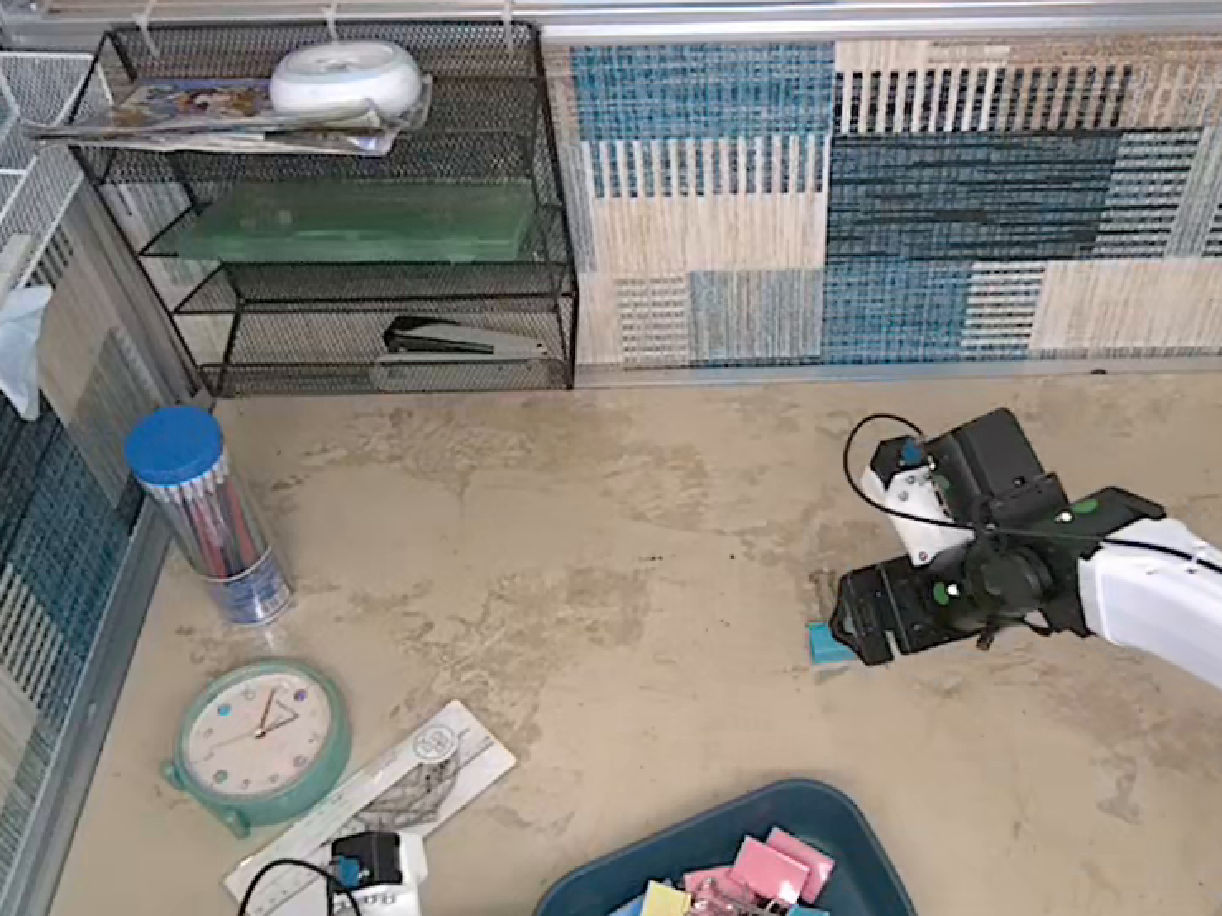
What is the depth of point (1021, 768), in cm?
96.7
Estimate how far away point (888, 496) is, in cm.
88.6
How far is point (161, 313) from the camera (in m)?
1.011
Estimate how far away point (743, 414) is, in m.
1.198
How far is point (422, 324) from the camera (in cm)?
113.0
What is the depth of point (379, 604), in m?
1.064
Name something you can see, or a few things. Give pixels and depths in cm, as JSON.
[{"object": "yellow binder clip", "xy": [665, 906], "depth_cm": 84.7}, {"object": "black stapler on shelf", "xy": [400, 331], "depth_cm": 112.5}, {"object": "ruler set white package", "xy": [419, 781], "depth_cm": 95.5}, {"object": "black wire shelf rack", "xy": [374, 204], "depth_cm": 108.7}, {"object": "blue lid pencil tube", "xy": [174, 448], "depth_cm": 91.9}, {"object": "magazines on top shelf", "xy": [215, 114], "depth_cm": 93.7}]
